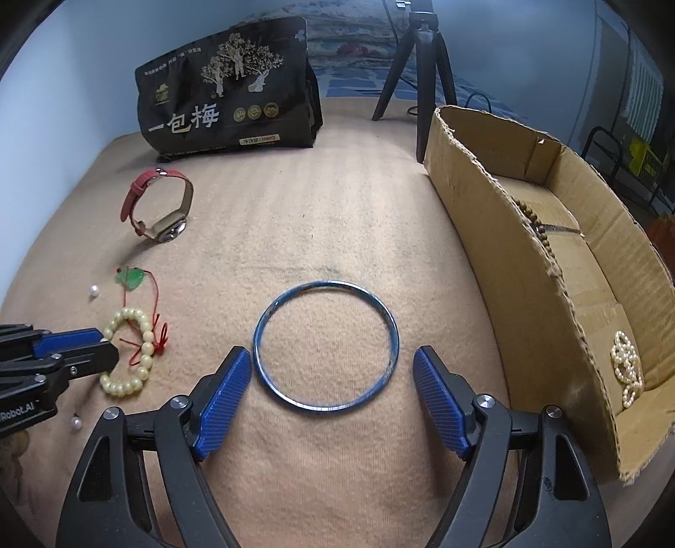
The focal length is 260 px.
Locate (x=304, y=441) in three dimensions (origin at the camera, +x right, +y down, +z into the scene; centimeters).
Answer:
(-1.2, 7.0, 9.6)

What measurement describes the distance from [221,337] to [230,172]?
0.18 m

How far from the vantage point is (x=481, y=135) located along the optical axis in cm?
18.1

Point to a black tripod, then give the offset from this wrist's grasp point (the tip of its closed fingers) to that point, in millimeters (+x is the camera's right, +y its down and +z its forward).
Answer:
[422,80], offset (92, -243, 68)

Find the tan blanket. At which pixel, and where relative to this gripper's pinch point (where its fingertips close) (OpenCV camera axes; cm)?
[338,219], offset (0.3, -7.8, 4.7)

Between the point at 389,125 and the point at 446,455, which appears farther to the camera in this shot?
the point at 389,125

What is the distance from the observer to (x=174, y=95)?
0.21 meters

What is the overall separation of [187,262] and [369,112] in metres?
0.33

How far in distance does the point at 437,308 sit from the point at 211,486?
14.6 centimetres

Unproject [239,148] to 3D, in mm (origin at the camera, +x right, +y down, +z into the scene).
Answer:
(-108, -153, 259)

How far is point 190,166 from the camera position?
25.0 cm

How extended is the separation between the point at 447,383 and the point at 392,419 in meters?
0.03

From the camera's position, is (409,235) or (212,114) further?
(212,114)

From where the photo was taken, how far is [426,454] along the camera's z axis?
8.9 cm

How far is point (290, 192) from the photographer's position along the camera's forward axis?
0.20 metres

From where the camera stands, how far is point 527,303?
8.3 cm

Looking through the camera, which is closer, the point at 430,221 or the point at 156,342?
the point at 156,342

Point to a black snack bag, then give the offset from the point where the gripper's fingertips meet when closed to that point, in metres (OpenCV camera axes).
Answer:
(228, 91), offset (-0.114, -0.242, 0.080)

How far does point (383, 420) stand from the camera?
10.0cm

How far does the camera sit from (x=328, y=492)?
82mm
